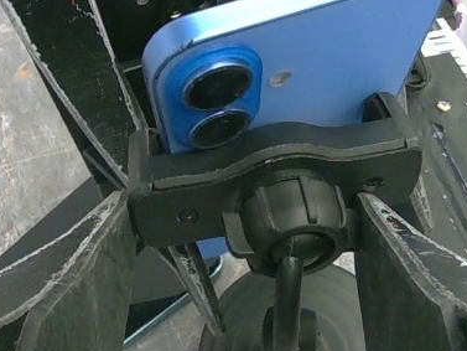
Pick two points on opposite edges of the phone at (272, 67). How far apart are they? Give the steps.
Physical size ~ 6.6 cm
Endpoints: (151, 101), (431, 24)
Apparent size = sqrt((431 - 151)**2 + (101 - 24)**2) = 290 px
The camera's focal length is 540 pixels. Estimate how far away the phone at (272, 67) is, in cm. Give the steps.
Depth = focal length * physical size / apparent size = 540 * 6.6 / 290 = 12.3 cm
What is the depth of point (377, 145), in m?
0.132
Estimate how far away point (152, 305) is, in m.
0.340
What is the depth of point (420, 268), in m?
0.092
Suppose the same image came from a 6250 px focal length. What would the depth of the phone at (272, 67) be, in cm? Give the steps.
Depth = focal length * physical size / apparent size = 6250 * 6.6 / 290 = 142.2 cm
